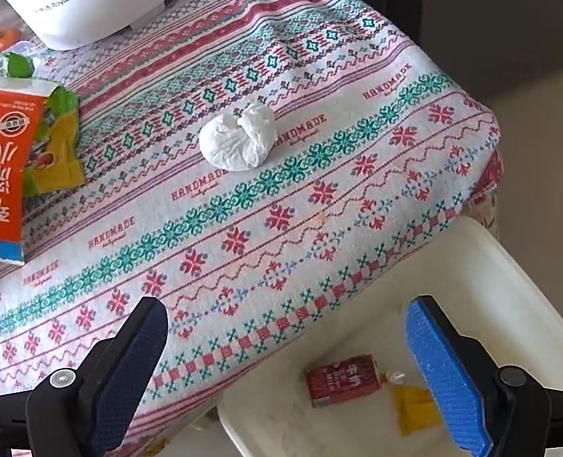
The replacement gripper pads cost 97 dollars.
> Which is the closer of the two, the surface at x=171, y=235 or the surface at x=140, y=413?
the surface at x=140, y=413
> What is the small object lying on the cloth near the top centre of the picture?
It is a crumpled piece of white tissue or paper.
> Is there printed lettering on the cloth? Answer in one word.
Yes
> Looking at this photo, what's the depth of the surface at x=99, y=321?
21.4 centimetres
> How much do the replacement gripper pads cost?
The replacement gripper pads cost 97 dollars.
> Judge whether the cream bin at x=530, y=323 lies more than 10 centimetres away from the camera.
yes
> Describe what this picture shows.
A gripper with blue-padded fingers is over a table with a patterned cloth holding a crumpled white item and some packets, next to a pale container with a few small items inside.
